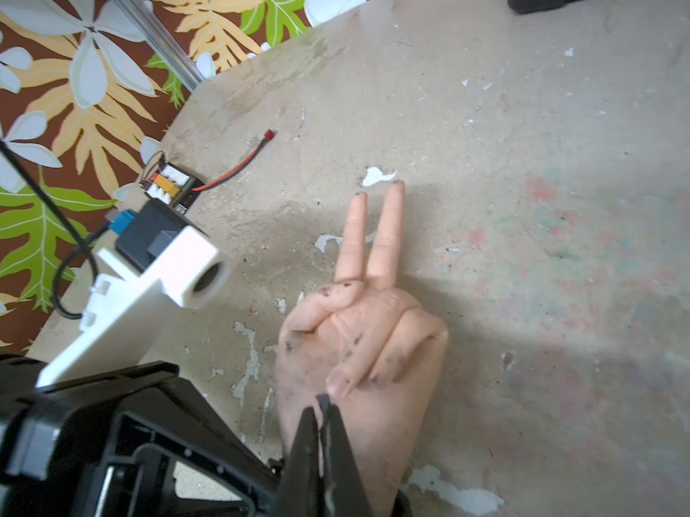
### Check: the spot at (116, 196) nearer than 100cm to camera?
Yep.

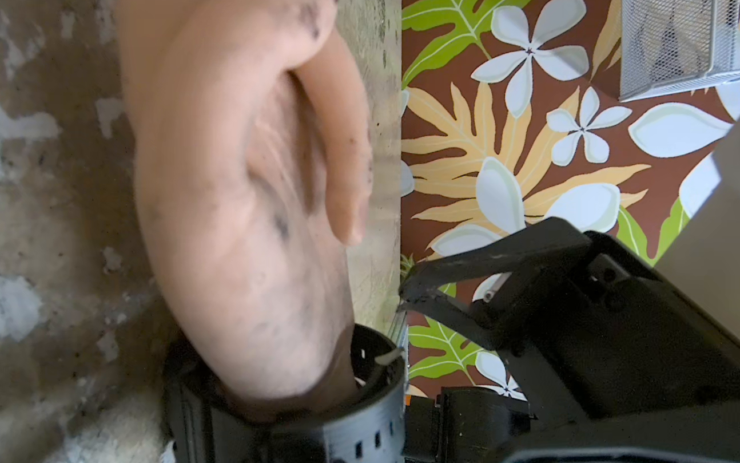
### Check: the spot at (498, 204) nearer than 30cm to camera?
Nope.

